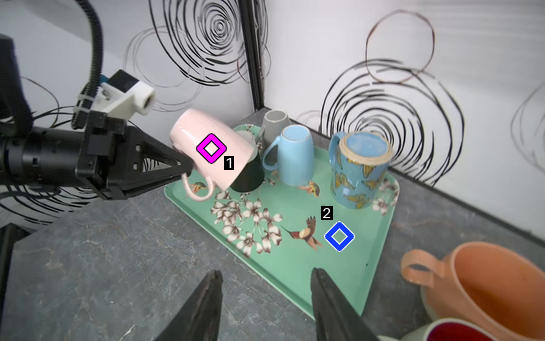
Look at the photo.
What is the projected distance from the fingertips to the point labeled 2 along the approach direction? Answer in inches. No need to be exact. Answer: 7
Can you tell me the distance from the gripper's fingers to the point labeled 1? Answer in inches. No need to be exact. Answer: 8
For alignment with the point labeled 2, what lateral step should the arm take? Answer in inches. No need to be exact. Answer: right: 5
